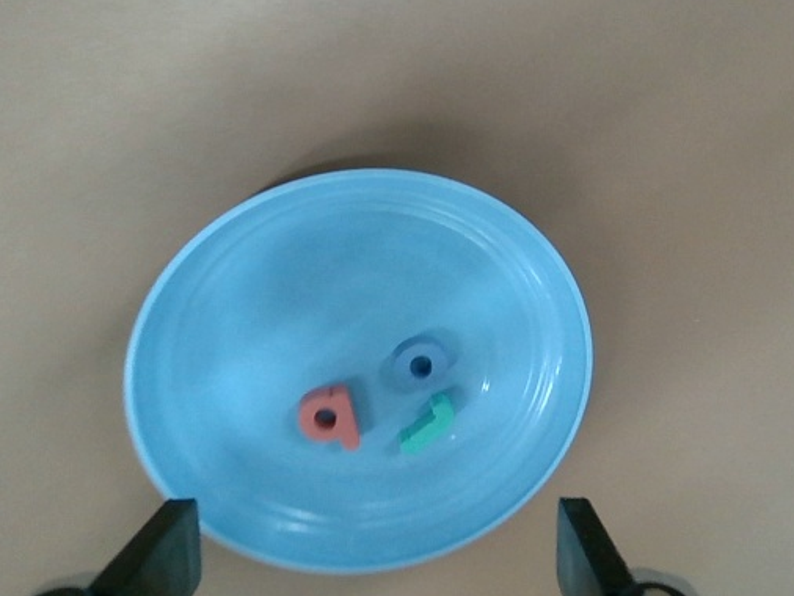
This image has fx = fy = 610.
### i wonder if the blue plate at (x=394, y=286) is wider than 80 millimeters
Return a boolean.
true

